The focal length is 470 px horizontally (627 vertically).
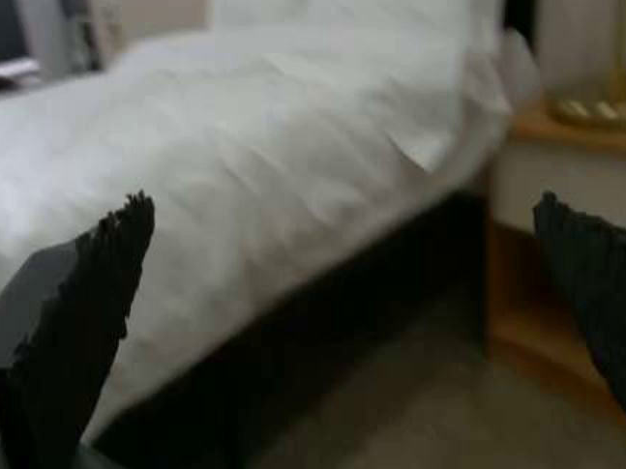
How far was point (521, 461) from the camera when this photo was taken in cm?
89.0

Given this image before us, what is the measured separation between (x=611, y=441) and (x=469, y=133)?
20.17 inches

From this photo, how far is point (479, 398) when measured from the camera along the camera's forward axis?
3.368ft

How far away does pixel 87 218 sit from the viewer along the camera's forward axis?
55.5 centimetres

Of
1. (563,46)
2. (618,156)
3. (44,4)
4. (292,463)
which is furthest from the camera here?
(44,4)

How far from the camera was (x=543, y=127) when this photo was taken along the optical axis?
2.879 feet

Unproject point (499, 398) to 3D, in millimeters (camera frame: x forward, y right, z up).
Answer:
(1017, 401, -264)

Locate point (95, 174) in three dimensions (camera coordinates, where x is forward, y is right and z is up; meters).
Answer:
(0.598, -0.278, 0.058)

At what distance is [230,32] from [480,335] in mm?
1005

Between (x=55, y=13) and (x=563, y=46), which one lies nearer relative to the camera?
(x=563, y=46)

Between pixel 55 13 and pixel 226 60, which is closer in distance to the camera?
pixel 226 60

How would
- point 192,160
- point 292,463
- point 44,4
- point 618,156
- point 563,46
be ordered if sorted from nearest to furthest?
point 192,160 < point 618,156 < point 292,463 < point 563,46 < point 44,4

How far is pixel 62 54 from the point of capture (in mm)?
4475

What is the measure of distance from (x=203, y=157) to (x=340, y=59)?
1.224 ft

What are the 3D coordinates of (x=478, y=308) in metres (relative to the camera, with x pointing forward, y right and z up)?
(1.268, 0.444, -0.149)

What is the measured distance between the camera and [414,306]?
1.322 m

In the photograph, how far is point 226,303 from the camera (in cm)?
66.7

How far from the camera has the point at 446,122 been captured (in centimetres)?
81.1

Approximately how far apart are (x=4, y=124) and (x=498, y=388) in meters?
1.173

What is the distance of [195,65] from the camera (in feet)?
4.240

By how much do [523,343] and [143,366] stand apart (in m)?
0.808

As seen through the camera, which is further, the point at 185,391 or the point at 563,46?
the point at 563,46

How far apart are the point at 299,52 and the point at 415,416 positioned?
0.633 meters
